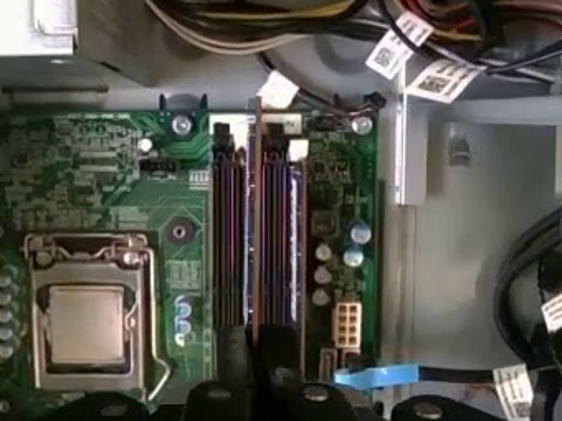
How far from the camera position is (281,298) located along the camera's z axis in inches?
10.06

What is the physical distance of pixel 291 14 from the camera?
26.0 centimetres

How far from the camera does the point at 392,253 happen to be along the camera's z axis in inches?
11.38

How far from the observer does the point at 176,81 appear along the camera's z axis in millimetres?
267

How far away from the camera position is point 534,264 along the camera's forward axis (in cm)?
30.1

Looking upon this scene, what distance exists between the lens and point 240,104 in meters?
0.270

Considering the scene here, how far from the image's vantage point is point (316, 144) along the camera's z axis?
10.55 inches

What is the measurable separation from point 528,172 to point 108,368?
19.8 centimetres

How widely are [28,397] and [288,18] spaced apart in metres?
0.191

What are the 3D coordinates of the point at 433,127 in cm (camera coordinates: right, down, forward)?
(6.5, -3.6, 28.7)

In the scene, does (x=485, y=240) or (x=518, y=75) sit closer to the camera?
(x=518, y=75)

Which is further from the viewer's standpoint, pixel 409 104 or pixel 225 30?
pixel 409 104

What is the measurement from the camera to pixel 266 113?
26.6 cm

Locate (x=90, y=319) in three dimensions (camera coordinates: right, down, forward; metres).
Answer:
(-0.078, 0.045, 0.263)

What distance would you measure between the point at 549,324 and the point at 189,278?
0.462ft

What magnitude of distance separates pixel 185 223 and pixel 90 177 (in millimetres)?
43
